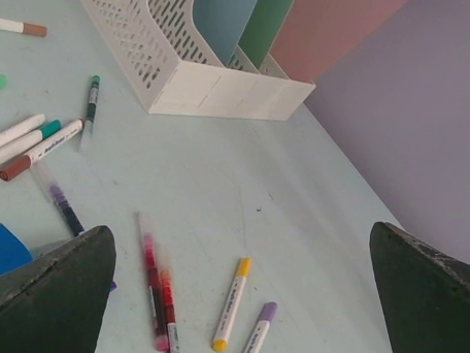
Lateral alignment with the purple-capped marker at (269, 311): which direction should the gripper move? -> Right
Left or right: which lateral move takes the gripper toward the yellow-capped marker at (232, 302)? -> Left
